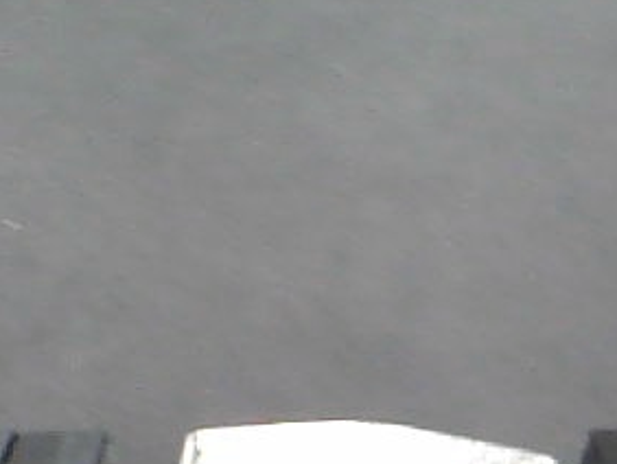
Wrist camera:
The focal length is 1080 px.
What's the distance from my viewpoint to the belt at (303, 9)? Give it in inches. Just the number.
22.5
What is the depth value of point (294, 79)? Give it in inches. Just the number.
21.1
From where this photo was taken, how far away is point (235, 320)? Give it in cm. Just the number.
44.9
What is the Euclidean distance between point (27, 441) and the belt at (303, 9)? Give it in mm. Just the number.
487
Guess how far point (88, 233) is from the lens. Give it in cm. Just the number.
48.6
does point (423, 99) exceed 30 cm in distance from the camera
yes
